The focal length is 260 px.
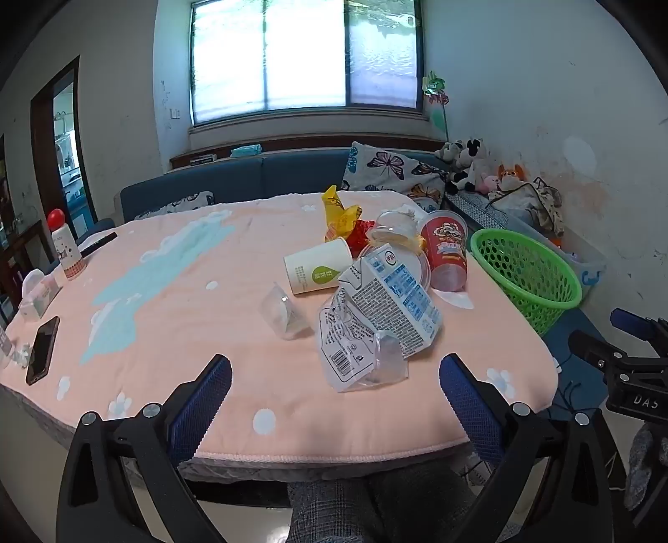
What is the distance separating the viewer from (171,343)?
0.272 metres

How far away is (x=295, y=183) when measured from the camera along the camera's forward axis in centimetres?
137.1

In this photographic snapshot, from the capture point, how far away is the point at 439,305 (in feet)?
1.074

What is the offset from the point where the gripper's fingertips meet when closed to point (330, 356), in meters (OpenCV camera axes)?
(-0.002, 0.035, 0.113)

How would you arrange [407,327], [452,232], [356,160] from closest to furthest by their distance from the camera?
[407,327], [452,232], [356,160]

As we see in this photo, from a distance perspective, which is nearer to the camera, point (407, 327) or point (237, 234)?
point (407, 327)

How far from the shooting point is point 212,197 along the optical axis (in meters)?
1.337

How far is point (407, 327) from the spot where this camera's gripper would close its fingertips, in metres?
0.121

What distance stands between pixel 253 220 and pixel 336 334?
1.397 feet

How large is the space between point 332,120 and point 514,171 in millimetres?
1431

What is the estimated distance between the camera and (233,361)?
0.839 ft

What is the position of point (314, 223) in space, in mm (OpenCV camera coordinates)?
(-41, -132, 549)

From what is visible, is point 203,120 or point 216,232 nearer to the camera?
point 216,232

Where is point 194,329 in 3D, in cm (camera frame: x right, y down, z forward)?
(-17.8, 5.8, 29.4)

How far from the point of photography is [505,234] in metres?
0.496

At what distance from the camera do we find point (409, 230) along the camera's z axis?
12.18 inches

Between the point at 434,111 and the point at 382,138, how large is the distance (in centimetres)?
47.5

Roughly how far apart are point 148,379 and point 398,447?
10.73 inches

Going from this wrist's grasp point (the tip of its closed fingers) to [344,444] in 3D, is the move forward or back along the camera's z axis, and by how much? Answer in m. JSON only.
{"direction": "forward", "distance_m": 0.055}

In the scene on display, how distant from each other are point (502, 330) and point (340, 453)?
25.3 centimetres

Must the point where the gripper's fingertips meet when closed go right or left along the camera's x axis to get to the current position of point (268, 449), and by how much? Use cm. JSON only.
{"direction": "left", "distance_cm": 5.5}

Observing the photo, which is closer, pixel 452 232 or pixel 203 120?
pixel 452 232

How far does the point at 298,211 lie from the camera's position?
2.011 ft

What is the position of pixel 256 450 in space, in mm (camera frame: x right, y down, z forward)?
(-65, 141, 179)

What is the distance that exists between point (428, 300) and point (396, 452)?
160 millimetres

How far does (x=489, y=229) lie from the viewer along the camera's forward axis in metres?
0.494

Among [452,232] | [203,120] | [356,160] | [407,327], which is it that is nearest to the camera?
[407,327]
